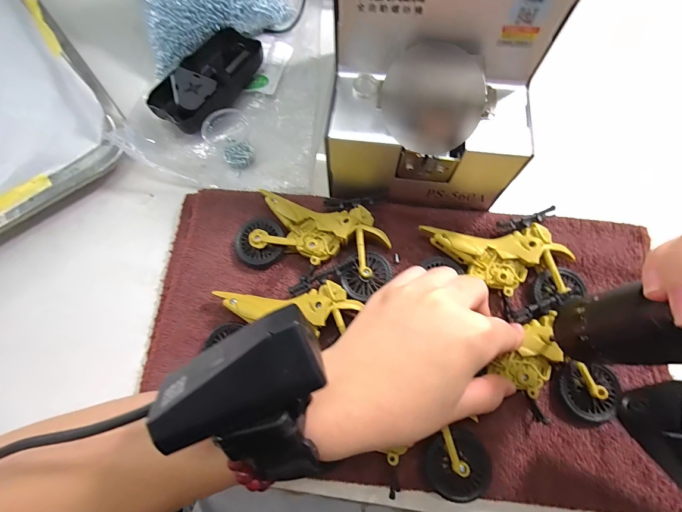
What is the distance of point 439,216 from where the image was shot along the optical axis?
26.0cm

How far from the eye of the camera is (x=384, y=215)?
0.26m

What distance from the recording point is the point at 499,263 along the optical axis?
0.780 ft

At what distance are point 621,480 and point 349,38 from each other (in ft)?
1.04

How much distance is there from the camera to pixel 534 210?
0.25m

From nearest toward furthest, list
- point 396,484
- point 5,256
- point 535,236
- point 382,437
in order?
1. point 382,437
2. point 396,484
3. point 535,236
4. point 5,256

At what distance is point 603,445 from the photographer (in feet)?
0.68

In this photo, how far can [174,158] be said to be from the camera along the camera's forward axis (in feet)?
0.94

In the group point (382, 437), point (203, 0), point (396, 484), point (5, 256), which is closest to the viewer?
point (382, 437)

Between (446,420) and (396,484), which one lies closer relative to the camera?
(446,420)

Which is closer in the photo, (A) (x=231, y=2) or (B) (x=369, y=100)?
(B) (x=369, y=100)

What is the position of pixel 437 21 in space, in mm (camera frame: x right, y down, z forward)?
(56, -135, 193)

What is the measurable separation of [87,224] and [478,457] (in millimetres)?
350

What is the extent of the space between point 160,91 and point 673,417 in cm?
40.2

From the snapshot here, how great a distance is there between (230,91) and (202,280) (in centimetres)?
17.5

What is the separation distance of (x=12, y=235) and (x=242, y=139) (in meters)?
0.19

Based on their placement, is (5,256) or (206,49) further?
(206,49)

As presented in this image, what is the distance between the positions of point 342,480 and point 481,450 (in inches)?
3.37

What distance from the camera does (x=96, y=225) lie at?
30.0 centimetres

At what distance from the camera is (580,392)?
21.5cm

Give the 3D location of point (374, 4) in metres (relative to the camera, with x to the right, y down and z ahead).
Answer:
(0.018, -0.137, 0.183)

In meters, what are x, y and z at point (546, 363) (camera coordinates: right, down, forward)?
(0.132, 0.069, 0.216)

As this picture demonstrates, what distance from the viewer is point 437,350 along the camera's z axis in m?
0.16
